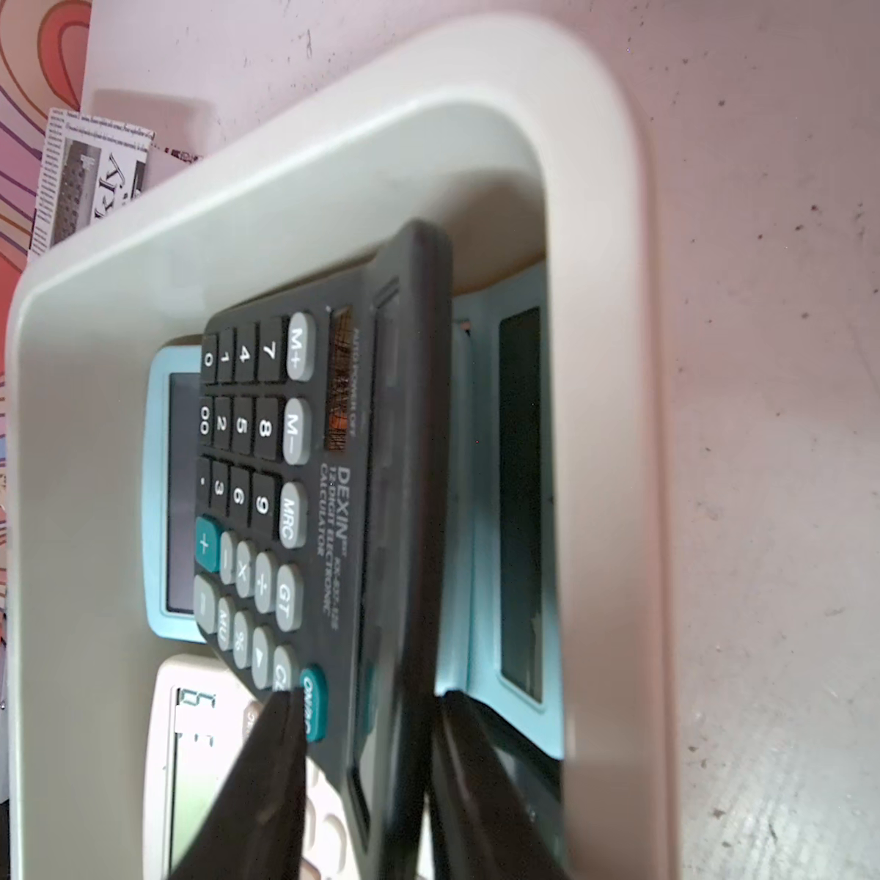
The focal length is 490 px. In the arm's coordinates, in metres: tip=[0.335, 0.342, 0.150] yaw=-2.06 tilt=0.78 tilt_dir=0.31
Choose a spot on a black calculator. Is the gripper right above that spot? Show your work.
Black calculator: pixel (304, 471)
Spot straight below the gripper: (378, 720)
Error right in the picture ≈ -0.027 m
Error up in the picture ≈ 0.044 m
Picture right, in the arm's axes = (cos(yaw), sin(yaw)) = (cos(-2.06), sin(-2.06)) = (-0.470, -0.883)
Picture up, in the arm's axes = (-sin(yaw), cos(yaw)) = (0.883, -0.470)
Move = error right × picture right + error up × picture up = -0.027 × (-0.470, -0.883) + 0.044 × (0.883, -0.470) = (0.052, 0.003) m
New position = tip + move = (0.335, 0.342) + (0.052, 0.003) = (0.387, 0.345) m
Length of the move = √(0.052² + 0.003²) = 0.052 m
Lined up (within 0.02 m)? 0.052 ≥ 0.02, so no
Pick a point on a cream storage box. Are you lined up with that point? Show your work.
Cream storage box: pixel (61, 458)
Spot straight below the gripper: (378, 720)
Error right in the picture ≈ -0.148 m
Error up in the picture ≈ 0.048 m
Picture right, in the arm's axes = (cos(yaw), sin(yaw)) = (cos(-2.06), sin(-2.06)) = (-0.470, -0.883)
Picture up, in the arm's axes = (-sin(yaw), cos(yaw)) = (0.883, -0.470)
Move = error right × picture right + error up × picture up = -0.148 × (-0.470, -0.883) + 0.048 × (0.883, -0.470) = (0.112, 0.108) m
New position = tip + move = (0.335, 0.342) + (0.112, 0.108) = (0.447, 0.450) m
Length of the move = √(0.112² + 0.108²) = 0.156 m
Lined up (within 0.02 m)? 0.156 ≥ 0.02, so no
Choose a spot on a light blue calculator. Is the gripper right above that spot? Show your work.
Light blue calculator: pixel (165, 488)
Spot straight below the gripper: (378, 720)
Error right in the picture ≈ -0.131 m
Error up in the picture ≈ 0.038 m
Picture right, in the arm's axes = (cos(yaw), sin(yaw)) = (cos(-2.06), sin(-2.06)) = (-0.470, -0.883)
Picture up, in the arm's axes = (-sin(yaw), cos(yaw)) = (0.883, -0.470)
Move = error right × picture right + error up × picture up = -0.131 × (-0.470, -0.883) + 0.038 × (0.883, -0.470) = (0.095, 0.098) m
New position = tip + move = (0.335, 0.342) + (0.095, 0.098) = (0.430, 0.440) m
Length of the move = √(0.095² + 0.098²) = 0.136 m
Lined up (within 0.02 m)? 0.136 ≥ 0.02, so no
